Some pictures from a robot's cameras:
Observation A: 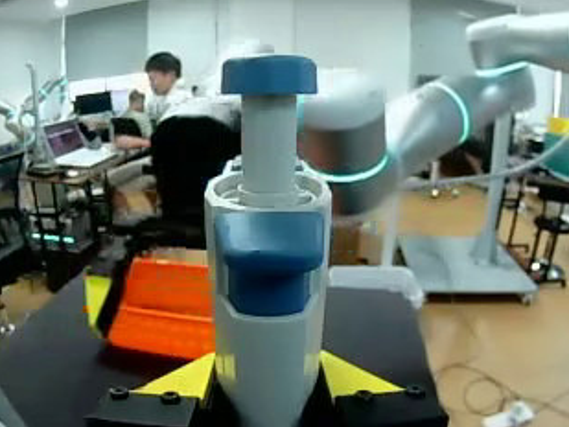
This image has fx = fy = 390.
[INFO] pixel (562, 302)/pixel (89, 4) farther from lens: pixel (89, 4)
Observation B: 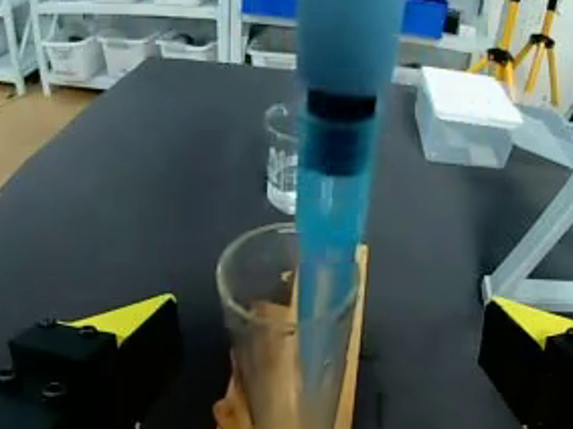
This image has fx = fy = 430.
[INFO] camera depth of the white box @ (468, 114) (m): 0.41
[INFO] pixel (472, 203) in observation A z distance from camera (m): 3.84
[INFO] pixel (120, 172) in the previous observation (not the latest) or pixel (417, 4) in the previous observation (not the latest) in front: pixel (120, 172) in the previous observation (not the latest)
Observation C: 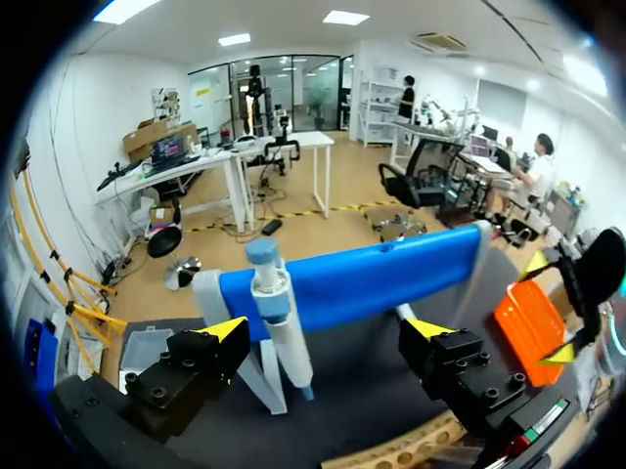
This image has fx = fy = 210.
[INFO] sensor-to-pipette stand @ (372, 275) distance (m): 0.16
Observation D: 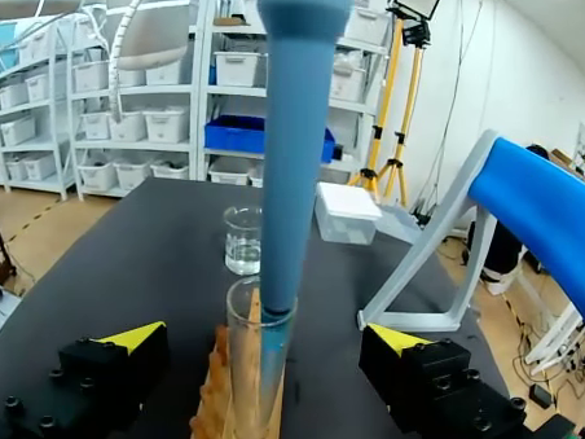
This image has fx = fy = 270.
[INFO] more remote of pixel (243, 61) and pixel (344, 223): pixel (243, 61)
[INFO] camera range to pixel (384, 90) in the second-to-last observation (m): 3.44
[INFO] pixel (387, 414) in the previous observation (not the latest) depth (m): 0.25
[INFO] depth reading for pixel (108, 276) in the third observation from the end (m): 0.32
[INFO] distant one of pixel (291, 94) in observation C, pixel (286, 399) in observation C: pixel (291, 94) in observation C
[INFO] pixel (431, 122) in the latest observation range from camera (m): 2.12
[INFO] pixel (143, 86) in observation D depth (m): 1.56
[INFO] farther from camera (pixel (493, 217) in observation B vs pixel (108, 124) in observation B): pixel (108, 124) in observation B
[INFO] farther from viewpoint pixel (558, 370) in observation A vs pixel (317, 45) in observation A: pixel (317, 45) in observation A
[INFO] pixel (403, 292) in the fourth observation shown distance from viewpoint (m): 0.40
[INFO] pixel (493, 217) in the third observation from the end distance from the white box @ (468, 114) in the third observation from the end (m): 0.11
